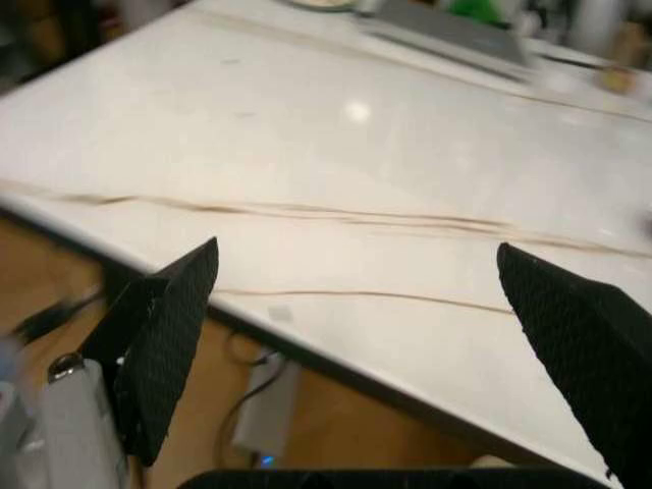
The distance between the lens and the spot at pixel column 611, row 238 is 33 centimetres.
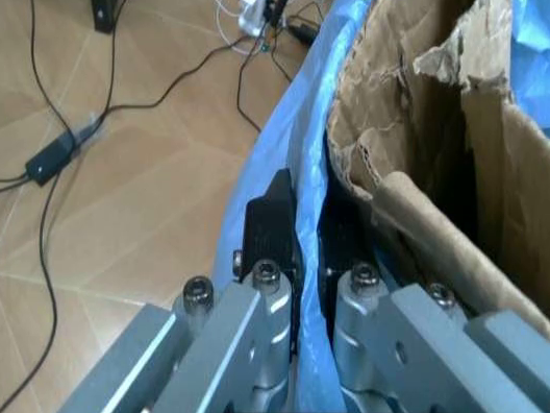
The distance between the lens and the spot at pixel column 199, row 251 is 92 centimetres.
